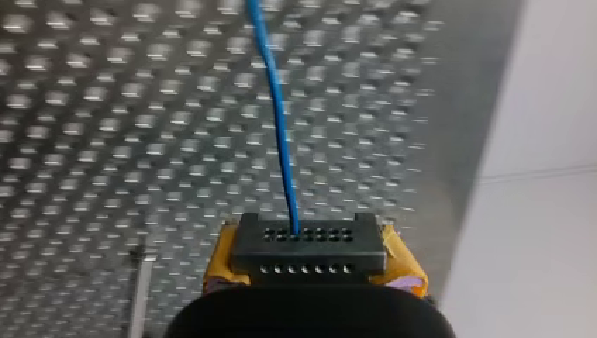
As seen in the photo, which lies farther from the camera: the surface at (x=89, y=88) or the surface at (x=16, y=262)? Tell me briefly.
It's the surface at (x=16, y=262).
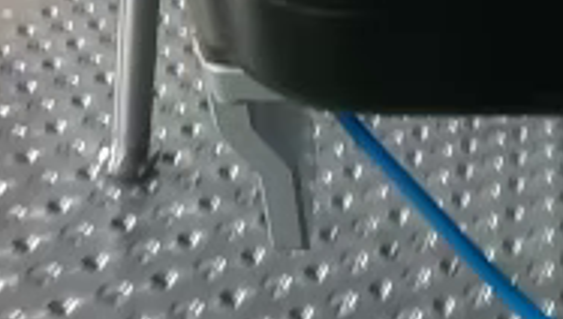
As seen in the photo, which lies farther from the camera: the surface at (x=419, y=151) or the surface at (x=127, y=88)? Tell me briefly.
It's the surface at (x=419, y=151).
